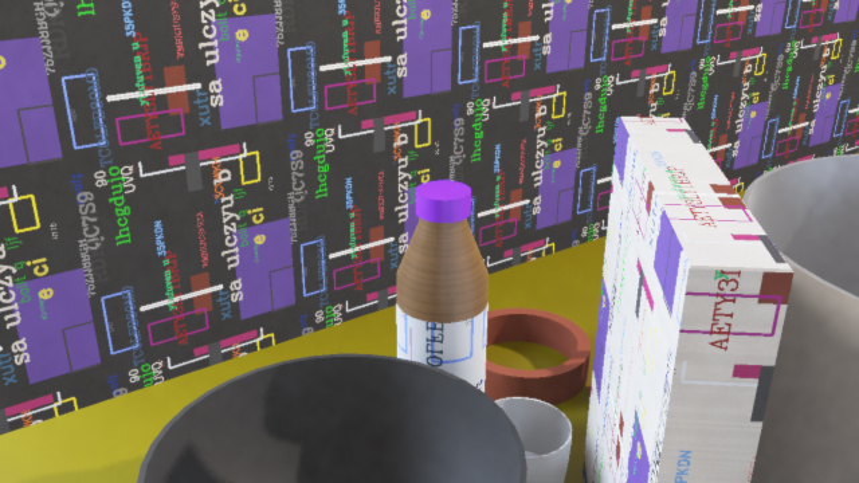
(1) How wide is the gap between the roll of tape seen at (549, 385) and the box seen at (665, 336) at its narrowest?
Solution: ~68 mm
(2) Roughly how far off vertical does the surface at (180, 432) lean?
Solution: ~6°
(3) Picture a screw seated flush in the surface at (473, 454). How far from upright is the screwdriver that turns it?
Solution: ~68°
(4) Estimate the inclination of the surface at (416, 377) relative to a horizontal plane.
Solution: ~84°
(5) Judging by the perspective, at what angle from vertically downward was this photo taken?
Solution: ~66°
